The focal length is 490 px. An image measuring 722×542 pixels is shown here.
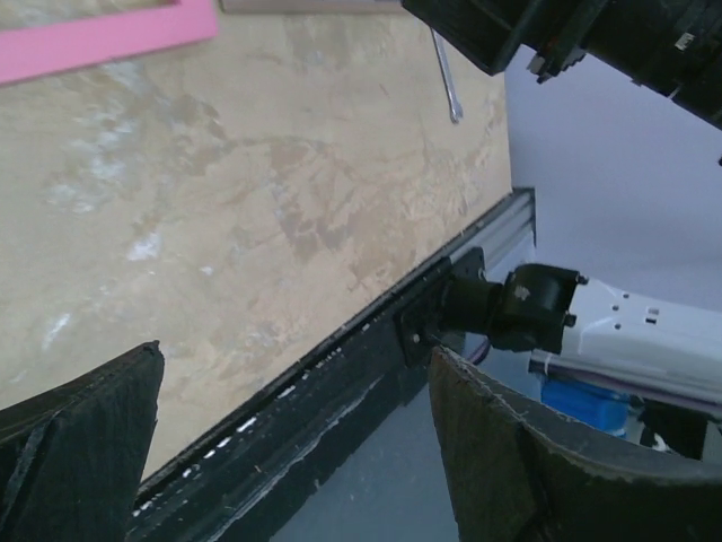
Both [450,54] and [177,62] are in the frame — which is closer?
[177,62]

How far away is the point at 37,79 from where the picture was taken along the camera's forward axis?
9.11 inches

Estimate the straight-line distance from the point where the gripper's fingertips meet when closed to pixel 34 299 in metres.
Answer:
0.179

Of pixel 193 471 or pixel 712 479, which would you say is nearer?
pixel 712 479

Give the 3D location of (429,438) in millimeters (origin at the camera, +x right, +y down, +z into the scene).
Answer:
(83, 208, 606)

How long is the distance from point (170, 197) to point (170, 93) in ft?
0.209

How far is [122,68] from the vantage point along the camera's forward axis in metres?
0.265

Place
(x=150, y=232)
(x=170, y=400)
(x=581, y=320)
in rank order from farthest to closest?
(x=581, y=320), (x=170, y=400), (x=150, y=232)

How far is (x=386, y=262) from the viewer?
0.493 meters

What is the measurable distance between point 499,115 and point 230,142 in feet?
1.478

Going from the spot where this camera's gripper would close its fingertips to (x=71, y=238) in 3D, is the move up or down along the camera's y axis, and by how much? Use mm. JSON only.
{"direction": "up", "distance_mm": 43}

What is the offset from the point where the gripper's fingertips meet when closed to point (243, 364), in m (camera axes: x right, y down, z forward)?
(-0.069, 0.044, 0.211)

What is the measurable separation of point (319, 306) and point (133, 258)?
17.6 centimetres

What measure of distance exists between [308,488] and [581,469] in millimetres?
411

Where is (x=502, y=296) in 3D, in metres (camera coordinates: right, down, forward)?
(0.148, 0.027, 0.524)

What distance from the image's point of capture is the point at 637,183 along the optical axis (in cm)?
69.2

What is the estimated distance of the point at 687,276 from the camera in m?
0.703

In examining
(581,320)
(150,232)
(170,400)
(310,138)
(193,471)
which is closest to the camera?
(150,232)

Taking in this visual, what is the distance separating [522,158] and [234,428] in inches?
23.99

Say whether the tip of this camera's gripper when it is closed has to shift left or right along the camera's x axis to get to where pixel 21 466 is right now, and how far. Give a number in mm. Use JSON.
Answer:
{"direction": "left", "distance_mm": 33}

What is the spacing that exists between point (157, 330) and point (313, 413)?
18.1cm

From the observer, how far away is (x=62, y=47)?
0.734 feet

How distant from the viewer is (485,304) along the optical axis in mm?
544

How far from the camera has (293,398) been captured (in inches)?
16.11

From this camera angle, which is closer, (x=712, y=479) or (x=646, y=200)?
(x=712, y=479)

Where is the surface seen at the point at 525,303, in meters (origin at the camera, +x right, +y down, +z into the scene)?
(0.163, 0.032, 0.499)

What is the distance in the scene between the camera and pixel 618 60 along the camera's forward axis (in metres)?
0.266
